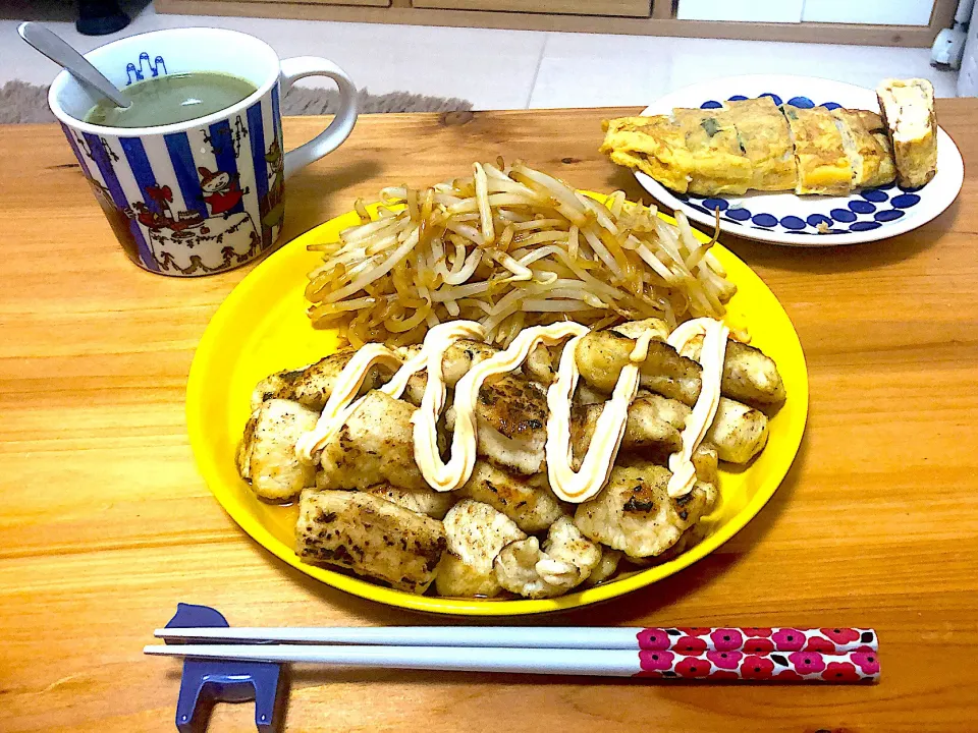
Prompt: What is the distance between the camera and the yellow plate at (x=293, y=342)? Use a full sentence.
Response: The image puts the yellow plate at (x=293, y=342) at a depth of 465 mm.

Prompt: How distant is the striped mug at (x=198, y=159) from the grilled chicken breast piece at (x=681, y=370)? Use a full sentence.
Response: Measured in 3D, the distance from the grilled chicken breast piece at (x=681, y=370) to the striped mug at (x=198, y=159) is 205 mm.

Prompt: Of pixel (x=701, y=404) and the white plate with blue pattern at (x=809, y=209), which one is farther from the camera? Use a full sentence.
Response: Of the two, the white plate with blue pattern at (x=809, y=209) and pixel (x=701, y=404), the farther is the white plate with blue pattern at (x=809, y=209).

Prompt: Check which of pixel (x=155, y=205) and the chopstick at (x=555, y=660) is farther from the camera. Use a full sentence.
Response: Looking at pixel (x=155, y=205) and the chopstick at (x=555, y=660), the one further back is pixel (x=155, y=205).

